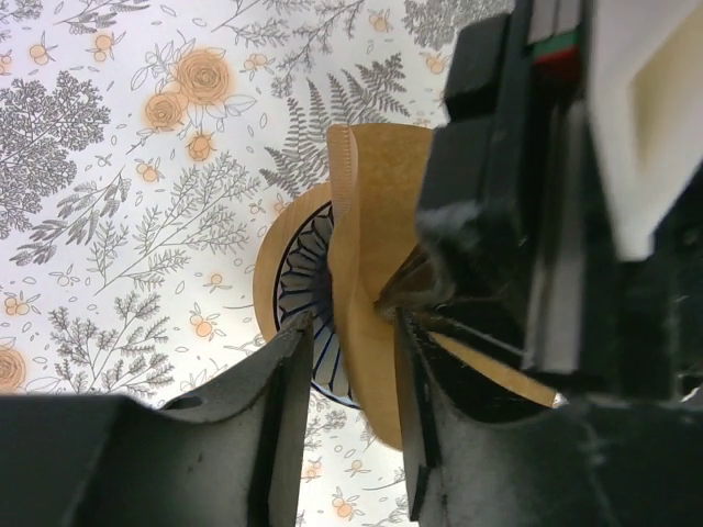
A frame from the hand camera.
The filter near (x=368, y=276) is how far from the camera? Around 163 millimeters
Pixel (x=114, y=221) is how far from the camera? Around 338 millimeters
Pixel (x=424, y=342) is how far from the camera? Around 111 millimeters
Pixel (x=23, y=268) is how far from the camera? Around 330 millimeters
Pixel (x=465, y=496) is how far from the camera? Around 60 millimeters
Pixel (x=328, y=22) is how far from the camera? Around 356 millimeters
